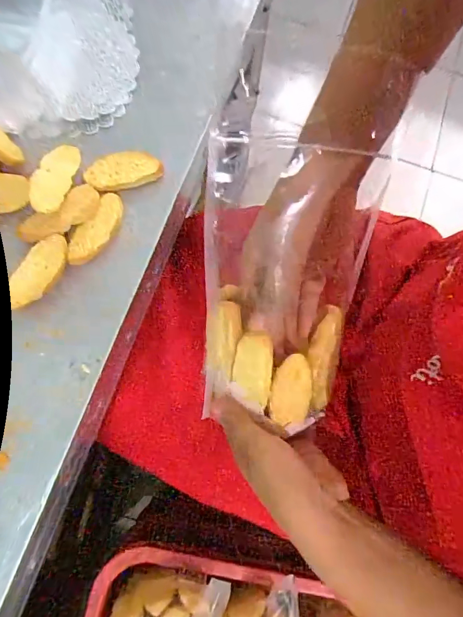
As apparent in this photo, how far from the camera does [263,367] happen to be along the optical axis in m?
0.310

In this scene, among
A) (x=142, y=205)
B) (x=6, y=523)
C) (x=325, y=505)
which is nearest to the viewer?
(x=325, y=505)

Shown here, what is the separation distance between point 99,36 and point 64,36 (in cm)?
4.2

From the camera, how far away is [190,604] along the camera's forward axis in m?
0.426

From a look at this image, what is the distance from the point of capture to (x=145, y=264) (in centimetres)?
43.6

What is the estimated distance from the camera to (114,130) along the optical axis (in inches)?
18.72

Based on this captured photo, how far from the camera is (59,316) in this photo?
403 millimetres

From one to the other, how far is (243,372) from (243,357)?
0.015 metres

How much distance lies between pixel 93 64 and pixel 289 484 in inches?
20.07

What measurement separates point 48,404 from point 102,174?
246 millimetres

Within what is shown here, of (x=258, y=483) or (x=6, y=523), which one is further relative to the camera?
(x=6, y=523)

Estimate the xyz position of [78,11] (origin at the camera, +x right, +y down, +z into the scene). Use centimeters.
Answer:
(-19.7, -38.3, 52.1)

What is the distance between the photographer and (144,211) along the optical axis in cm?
43.8

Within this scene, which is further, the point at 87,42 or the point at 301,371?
the point at 87,42

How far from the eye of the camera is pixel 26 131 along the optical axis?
459mm

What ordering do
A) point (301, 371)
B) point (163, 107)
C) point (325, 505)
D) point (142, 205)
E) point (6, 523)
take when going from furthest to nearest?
point (163, 107) → point (142, 205) → point (6, 523) → point (301, 371) → point (325, 505)

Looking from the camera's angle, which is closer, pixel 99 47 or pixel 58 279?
pixel 58 279

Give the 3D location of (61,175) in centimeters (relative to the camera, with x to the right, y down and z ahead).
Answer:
(-17.6, -13.8, 41.9)

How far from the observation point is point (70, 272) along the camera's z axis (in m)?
0.410

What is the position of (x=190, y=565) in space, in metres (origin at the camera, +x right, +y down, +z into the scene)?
(-0.047, 0.296, 0.465)

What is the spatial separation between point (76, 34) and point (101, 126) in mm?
137

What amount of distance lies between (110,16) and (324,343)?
0.494 m

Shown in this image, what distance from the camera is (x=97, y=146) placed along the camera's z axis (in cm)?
47.8
